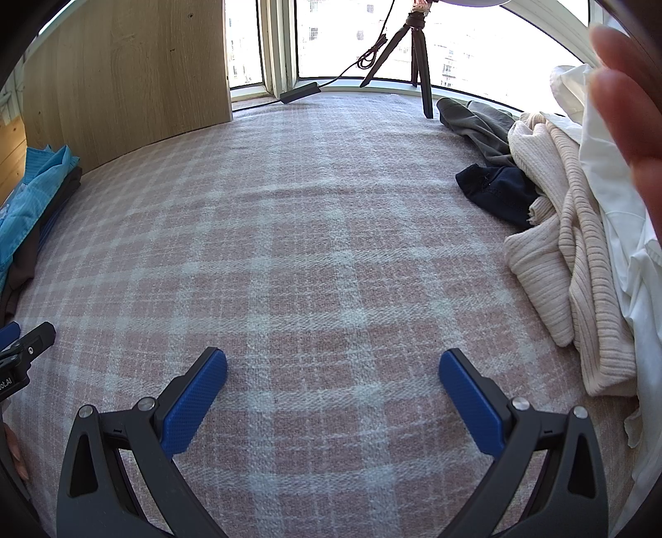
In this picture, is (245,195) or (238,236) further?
(245,195)

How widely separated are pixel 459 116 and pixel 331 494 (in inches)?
15.46

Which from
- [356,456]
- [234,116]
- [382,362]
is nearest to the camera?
[356,456]

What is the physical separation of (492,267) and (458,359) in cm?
8.9

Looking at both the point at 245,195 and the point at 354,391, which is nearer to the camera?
the point at 354,391

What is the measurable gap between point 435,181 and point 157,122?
42.3 centimetres

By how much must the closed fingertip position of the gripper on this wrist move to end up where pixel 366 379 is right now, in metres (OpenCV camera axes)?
(0.016, 0.012, -0.017)

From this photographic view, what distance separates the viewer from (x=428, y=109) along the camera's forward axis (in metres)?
0.323

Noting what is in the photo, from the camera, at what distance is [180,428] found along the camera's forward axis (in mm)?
63

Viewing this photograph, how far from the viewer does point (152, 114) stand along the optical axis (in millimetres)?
279

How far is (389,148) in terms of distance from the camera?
9.69 inches

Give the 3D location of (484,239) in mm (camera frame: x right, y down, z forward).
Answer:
(116, -28, 167)

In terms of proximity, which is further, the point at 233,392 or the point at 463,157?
the point at 463,157

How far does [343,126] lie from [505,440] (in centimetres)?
33.5

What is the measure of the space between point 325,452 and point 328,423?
1.4 cm

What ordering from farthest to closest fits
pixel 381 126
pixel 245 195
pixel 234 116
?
pixel 234 116
pixel 381 126
pixel 245 195

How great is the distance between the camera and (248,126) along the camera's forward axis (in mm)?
300

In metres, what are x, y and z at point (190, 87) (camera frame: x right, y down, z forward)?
(-0.218, -0.293, 0.269)

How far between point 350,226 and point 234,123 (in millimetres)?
284

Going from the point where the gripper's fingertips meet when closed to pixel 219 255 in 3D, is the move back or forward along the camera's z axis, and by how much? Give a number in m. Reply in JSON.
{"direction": "forward", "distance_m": 0.027}

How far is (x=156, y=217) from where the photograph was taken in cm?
18.5

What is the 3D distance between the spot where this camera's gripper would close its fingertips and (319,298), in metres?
0.027

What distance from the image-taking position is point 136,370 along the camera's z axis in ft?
0.355

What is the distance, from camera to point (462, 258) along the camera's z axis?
0.155 meters

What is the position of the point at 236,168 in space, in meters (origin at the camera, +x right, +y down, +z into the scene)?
(-0.093, -0.106, 0.224)

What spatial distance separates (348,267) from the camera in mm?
150

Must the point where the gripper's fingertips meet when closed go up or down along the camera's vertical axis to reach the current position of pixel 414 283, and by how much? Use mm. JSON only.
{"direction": "up", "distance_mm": 32}
